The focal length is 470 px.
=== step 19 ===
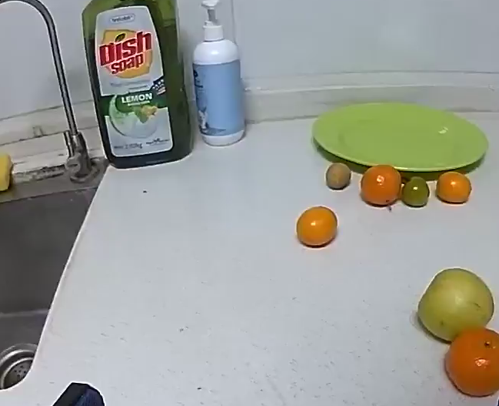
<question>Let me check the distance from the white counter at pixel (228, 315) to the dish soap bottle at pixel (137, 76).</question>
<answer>around 0.319 m</answer>
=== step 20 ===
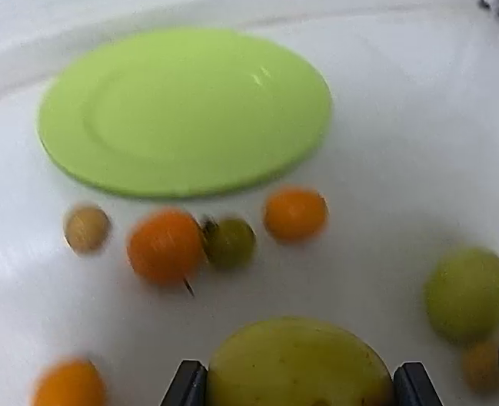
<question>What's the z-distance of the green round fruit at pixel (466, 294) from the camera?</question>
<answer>around 0.213 m</answer>
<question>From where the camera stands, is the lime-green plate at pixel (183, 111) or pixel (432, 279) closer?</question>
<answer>pixel (432, 279)</answer>
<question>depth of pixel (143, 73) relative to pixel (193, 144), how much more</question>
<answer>around 0.063 m</answer>
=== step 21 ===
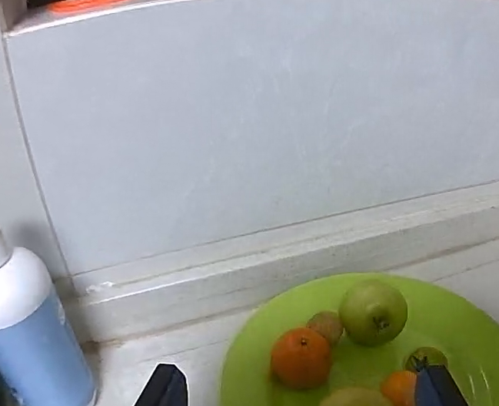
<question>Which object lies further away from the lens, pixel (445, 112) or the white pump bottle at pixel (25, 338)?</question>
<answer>pixel (445, 112)</answer>
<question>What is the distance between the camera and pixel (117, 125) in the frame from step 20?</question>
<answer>around 0.349 m</answer>
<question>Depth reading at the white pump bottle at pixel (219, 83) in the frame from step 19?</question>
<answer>around 0.580 m</answer>
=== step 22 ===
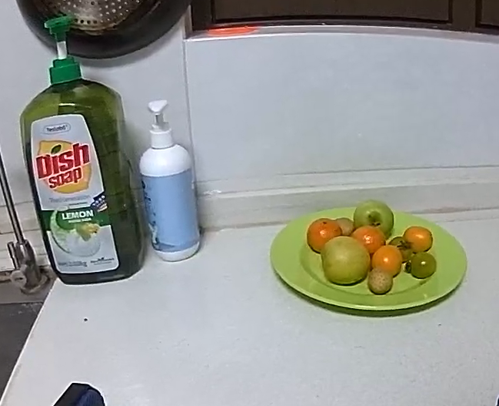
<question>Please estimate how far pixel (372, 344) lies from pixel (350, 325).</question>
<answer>around 0.034 m</answer>
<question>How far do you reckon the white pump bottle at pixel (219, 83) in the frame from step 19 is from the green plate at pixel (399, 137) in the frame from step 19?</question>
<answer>around 0.243 m</answer>
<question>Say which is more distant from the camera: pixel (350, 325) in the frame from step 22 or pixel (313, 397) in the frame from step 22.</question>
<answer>pixel (350, 325) in the frame from step 22</answer>
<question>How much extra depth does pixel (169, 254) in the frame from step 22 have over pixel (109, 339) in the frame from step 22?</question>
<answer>around 0.123 m</answer>
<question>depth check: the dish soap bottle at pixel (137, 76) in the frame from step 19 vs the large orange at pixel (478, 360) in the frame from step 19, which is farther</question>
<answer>the dish soap bottle</answer>
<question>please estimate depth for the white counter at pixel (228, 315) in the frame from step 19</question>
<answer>around 0.345 m</answer>
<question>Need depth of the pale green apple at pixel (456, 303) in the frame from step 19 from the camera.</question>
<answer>around 0.278 m</answer>
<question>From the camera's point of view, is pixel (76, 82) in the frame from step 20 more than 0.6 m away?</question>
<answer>no</answer>
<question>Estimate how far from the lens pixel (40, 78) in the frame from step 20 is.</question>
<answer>around 0.408 m</answer>
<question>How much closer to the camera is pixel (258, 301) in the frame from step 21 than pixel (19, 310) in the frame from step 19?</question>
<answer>0.286 m</answer>
